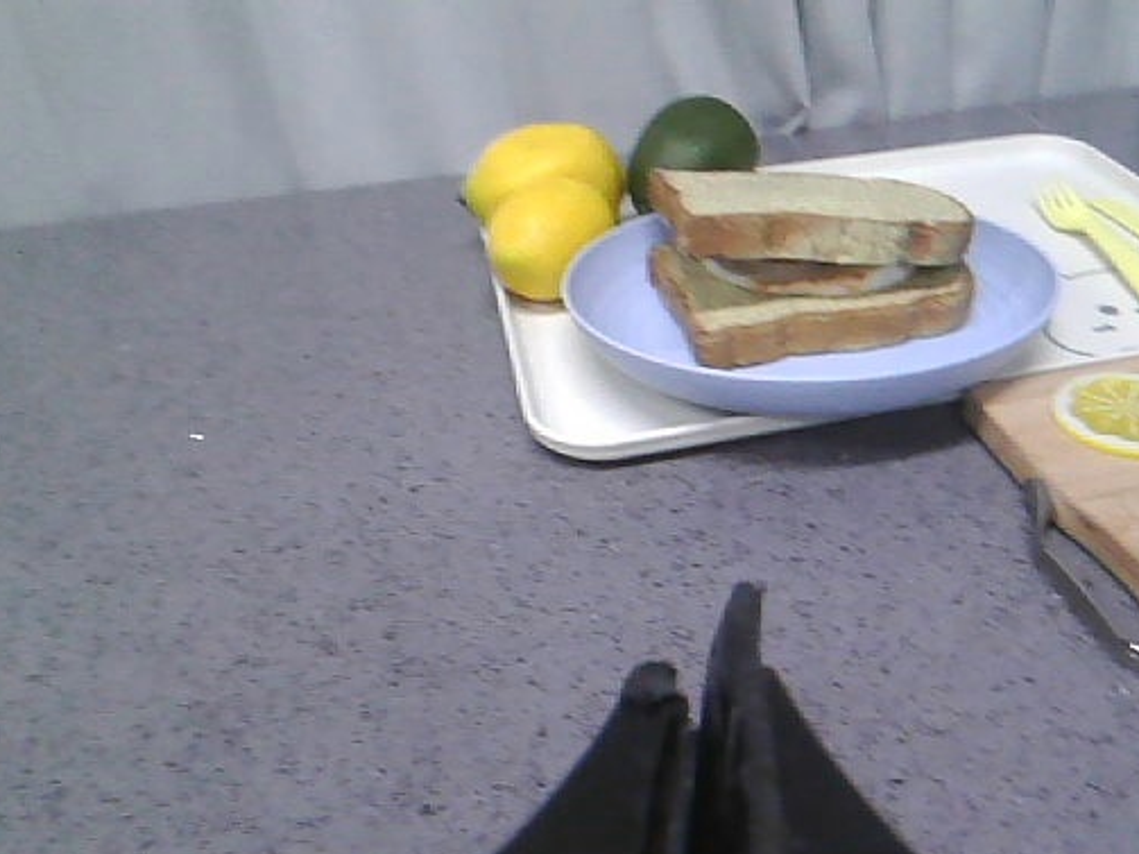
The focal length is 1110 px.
Trimming the image from the top edge downward, which of the green fruit at x=696, y=134 or the sandwich stays visible longer?
Answer:
The sandwich
If someone behind the camera can't find the sandwich, should I say check to the right or left of the yellow lemon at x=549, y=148?
Answer:
Right
If the gripper were lined up over the yellow lemon but meant to reach the sandwich, which way should it shift in the image, right or left?
Answer:
Right
